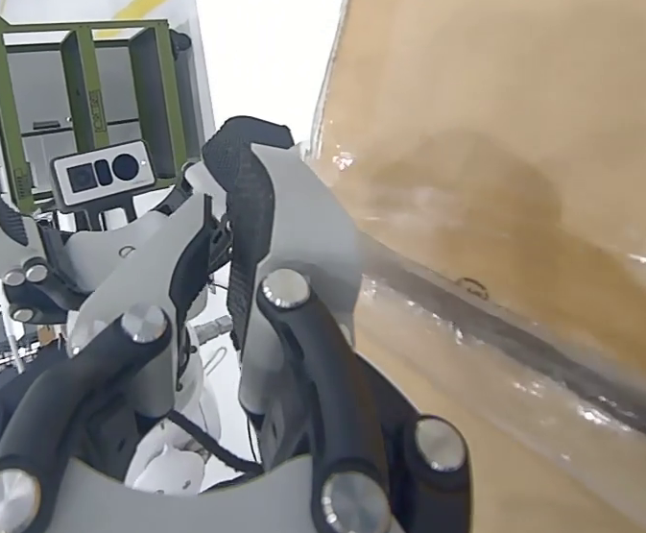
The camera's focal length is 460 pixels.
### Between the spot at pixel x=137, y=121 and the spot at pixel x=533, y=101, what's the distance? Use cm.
190.8 cm

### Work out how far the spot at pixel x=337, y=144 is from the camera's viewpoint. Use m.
0.161 m

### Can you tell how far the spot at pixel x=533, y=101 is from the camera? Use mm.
118 mm

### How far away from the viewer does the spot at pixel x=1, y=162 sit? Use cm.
151.5 cm

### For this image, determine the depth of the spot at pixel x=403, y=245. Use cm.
15.1 cm

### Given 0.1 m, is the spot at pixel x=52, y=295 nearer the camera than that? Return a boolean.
false

